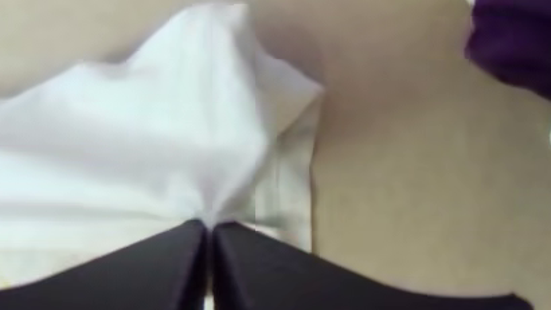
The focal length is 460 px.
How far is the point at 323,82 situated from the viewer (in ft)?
0.62

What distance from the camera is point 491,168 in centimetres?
18.1

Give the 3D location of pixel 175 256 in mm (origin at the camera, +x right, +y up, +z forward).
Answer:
(-16, -17, 75)

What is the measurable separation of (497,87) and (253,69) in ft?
0.34

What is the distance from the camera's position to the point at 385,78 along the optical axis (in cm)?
18.5

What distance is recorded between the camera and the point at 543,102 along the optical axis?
17.7 cm

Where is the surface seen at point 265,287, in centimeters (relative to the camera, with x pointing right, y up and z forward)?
(-0.1, -1.8, 6.0)

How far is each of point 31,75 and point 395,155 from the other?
0.17 metres

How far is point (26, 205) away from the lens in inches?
7.65

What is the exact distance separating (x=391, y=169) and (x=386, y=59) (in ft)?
0.15

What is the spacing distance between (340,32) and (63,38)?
0.13 m

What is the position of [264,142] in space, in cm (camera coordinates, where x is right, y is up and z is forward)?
(-0.4, 0.5, 17.5)

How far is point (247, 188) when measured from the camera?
0.597ft

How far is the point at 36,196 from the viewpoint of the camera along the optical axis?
7.58 inches

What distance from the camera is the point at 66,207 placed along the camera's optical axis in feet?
0.63

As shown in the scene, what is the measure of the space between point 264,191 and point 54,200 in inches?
3.75

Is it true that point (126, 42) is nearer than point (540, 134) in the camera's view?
No

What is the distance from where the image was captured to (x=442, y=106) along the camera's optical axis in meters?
0.18

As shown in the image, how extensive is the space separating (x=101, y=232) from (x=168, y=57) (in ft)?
0.28
